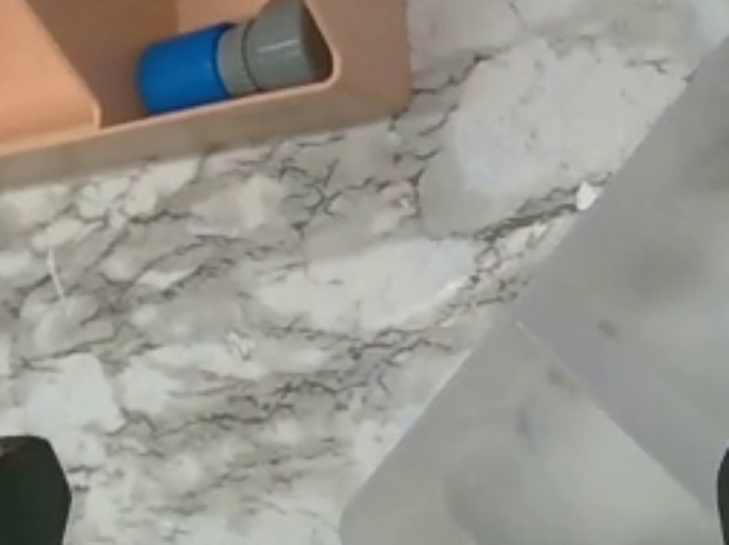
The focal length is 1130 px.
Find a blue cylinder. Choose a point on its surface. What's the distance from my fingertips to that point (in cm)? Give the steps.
Where the fingertips would meet: pixel (389, 462), depth ≈ 14.9 cm
Blue cylinder: pixel (179, 70), depth ≈ 33.2 cm
Ahead = object depth − fingertip depth = 33.2 − 14.9 = 18.3 cm
Right of the fingertips ≈ -6.9 cm
Down from the fingertips ≈ -9.2 cm
Distance = √(ahead² + right² + down²) = √(18.3² + (-6.9)² + (-9.2)²) = 21.6 cm
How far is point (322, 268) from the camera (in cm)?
34.7
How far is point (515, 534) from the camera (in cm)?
32.0
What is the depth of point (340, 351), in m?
0.344
